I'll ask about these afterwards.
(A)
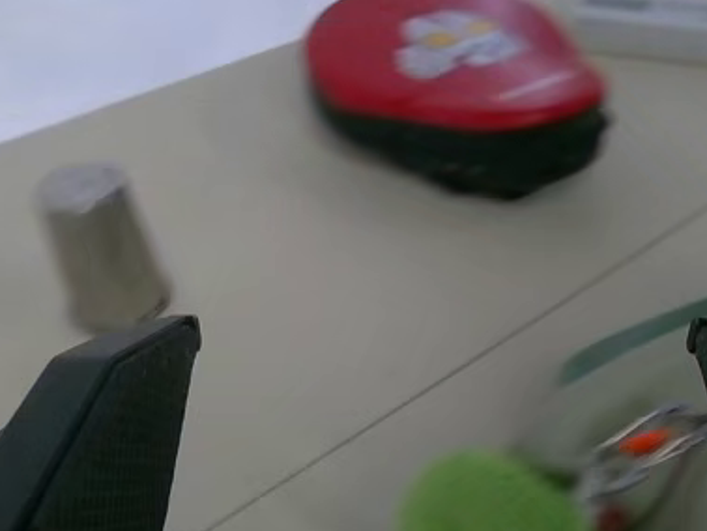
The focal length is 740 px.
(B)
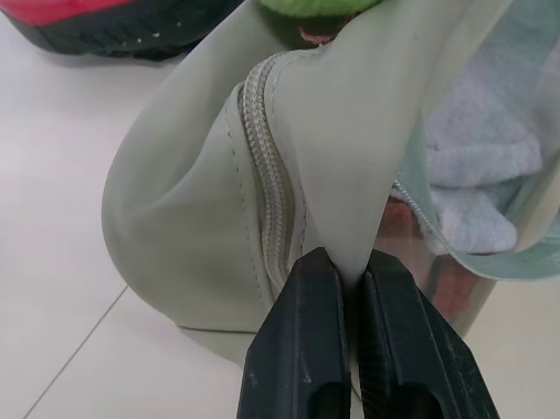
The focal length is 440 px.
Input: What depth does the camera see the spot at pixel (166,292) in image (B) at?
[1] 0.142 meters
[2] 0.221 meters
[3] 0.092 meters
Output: [1]
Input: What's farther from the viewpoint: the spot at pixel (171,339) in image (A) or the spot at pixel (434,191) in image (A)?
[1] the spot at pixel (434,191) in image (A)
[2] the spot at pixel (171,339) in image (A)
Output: [1]
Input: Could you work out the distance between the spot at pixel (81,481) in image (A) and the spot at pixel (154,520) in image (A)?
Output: 0.020 meters
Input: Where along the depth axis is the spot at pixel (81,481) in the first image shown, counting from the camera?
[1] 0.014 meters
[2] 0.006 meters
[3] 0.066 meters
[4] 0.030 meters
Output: [3]
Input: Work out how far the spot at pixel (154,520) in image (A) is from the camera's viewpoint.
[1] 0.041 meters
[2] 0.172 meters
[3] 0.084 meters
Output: [3]
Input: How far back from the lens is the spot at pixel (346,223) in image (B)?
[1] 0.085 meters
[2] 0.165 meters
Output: [1]
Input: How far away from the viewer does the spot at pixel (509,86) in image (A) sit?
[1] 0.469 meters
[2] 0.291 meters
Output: [1]
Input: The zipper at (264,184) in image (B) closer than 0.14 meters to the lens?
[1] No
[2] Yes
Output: [2]
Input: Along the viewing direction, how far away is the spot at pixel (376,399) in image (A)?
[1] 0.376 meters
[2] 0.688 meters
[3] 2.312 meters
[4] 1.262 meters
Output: [1]
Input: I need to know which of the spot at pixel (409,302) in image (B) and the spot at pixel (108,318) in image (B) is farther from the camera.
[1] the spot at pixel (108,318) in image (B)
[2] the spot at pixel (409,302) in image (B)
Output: [1]
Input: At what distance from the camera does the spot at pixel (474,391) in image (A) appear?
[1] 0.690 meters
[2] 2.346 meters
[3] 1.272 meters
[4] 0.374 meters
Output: [4]
